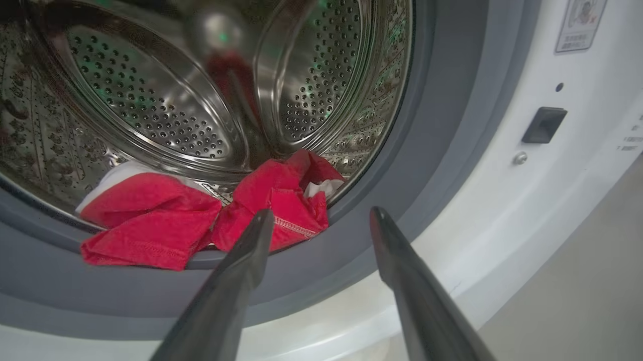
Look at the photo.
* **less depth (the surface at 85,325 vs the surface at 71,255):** the surface at 85,325
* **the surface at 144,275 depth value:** 19.4 centimetres
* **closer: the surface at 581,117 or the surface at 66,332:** the surface at 581,117
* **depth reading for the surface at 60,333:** 15.1 centimetres
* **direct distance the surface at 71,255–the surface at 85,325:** 6.1 centimetres
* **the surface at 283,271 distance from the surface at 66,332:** 15.0 centimetres
